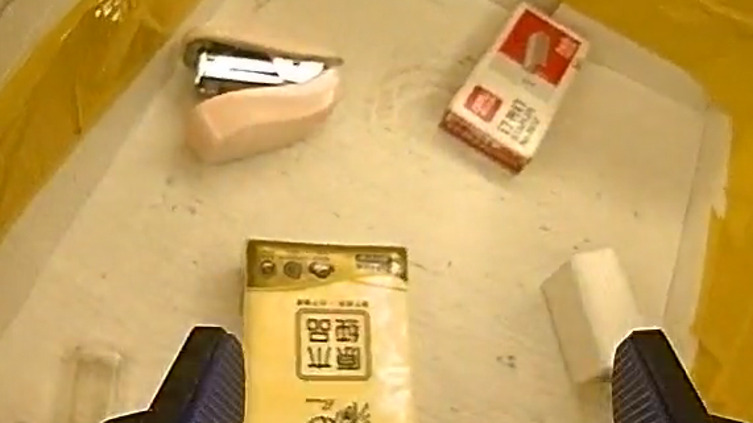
Question: If I poke the pink stapler at (256,100) on its left side, will it slide toward the centre of the photo? Answer in JSON.
Answer: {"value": "yes"}

Question: Splitting the image down the middle and listing items per half, on which half's list, left or right, does the pink stapler at (256,100) not appear? Answer in JSON.
Answer: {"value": "right"}

Question: If every pixel's x were replaced by width minus x, which side would the red staple box at (513,87) land on, left or right? Answer in JSON.
Answer: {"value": "left"}

Question: If this photo were rotated 360 degrees, which side would the red staple box at (513,87) be on, right or left? Answer in JSON.
Answer: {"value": "right"}

